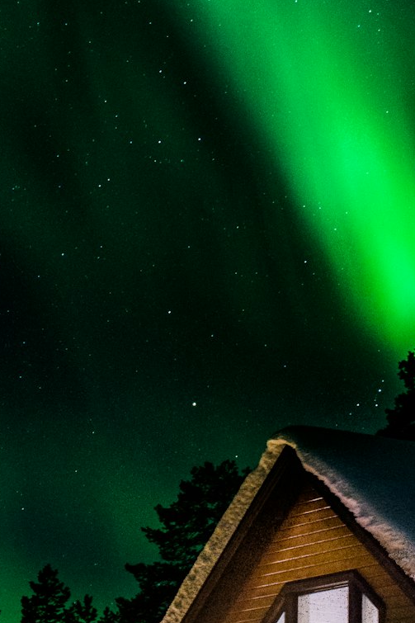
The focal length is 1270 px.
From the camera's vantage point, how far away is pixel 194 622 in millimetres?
17884

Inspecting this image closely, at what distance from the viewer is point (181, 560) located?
1804 inches

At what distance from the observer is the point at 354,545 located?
621 inches

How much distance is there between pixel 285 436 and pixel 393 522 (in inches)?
104

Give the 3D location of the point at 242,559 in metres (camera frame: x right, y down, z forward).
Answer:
(0.49, 3.44, 17.55)

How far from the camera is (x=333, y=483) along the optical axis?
1483 centimetres

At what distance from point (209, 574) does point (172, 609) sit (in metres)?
0.74

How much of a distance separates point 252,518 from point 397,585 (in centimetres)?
286

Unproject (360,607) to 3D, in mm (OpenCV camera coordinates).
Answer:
(1866, 3605, 15424)

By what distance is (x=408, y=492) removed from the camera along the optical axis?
14.7 meters

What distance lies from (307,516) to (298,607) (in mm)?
1243

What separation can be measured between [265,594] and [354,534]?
7.57 ft

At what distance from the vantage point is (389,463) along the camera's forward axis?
1557 centimetres

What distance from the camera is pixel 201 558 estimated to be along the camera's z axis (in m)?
17.2

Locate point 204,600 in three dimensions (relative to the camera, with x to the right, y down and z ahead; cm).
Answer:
(-5, 403, 1764)

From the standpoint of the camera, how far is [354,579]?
1557cm

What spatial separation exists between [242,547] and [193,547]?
2892 centimetres

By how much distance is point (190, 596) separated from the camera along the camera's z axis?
56.8ft
